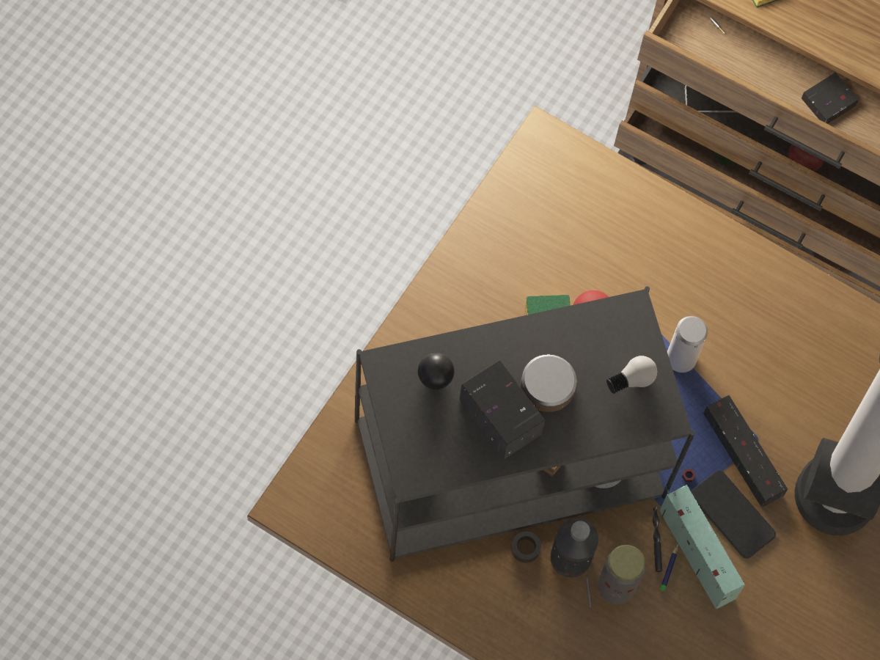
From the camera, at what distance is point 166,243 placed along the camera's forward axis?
15.916 feet

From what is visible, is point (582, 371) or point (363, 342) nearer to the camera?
point (582, 371)

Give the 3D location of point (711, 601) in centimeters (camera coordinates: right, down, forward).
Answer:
(44.9, 44.9, 364.2)

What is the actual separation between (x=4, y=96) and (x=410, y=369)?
74.41 inches

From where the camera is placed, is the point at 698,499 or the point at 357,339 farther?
the point at 357,339

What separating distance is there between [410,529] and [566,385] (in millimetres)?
429

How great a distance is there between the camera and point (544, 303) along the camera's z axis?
3.796 meters

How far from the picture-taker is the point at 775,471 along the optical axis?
3.695 metres

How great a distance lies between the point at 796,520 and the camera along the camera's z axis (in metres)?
3.705

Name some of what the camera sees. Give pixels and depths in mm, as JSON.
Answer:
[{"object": "box", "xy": [501, 409], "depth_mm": 3343}, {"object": "phone", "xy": [733, 514], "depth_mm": 3694}]

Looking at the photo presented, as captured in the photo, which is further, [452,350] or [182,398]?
[182,398]

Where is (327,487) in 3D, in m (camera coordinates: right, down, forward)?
(-0.188, 0.263, 3.689)

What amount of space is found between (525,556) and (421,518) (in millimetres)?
232

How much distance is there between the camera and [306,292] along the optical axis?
189.84 inches

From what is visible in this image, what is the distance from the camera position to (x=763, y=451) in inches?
145.98

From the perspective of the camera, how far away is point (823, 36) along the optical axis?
4.393 meters

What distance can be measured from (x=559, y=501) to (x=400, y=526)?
322 millimetres

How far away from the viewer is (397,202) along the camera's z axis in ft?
16.122
